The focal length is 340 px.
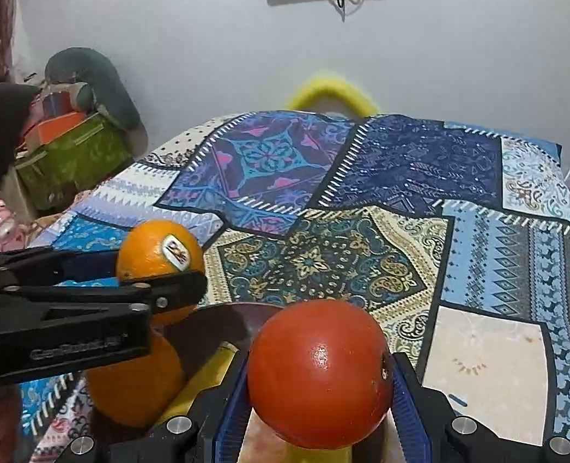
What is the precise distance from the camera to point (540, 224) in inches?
10.98

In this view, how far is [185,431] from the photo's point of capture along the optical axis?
0.231ft

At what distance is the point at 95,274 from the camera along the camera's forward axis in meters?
0.189

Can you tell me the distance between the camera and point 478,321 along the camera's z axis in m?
0.221

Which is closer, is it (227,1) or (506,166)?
(506,166)

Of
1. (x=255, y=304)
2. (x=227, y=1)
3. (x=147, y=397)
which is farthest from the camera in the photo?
(x=227, y=1)

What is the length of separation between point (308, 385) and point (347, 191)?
326mm

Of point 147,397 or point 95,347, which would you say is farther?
point 147,397

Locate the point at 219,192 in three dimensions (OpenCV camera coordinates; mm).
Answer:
(-80, -49, 406)

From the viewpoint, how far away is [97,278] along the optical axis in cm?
19.1

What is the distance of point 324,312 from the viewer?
0.338ft

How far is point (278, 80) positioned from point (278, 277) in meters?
1.083

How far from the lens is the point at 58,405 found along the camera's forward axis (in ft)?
0.656

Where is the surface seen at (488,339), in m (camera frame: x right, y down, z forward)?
(0.147, 0.075, 0.202)

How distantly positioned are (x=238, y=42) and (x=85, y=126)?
0.757 meters

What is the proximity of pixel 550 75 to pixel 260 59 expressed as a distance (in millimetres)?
1051

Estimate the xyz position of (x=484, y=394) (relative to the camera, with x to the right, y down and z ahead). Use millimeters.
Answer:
(126, 101, 168)

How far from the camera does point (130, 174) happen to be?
475 millimetres

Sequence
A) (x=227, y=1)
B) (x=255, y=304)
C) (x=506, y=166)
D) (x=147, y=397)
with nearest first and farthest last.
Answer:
(x=147, y=397)
(x=255, y=304)
(x=506, y=166)
(x=227, y=1)

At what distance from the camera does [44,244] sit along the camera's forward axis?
0.411 meters

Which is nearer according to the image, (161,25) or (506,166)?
(506,166)

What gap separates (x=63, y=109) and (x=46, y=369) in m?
1.564

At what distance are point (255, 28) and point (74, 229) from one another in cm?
101.1
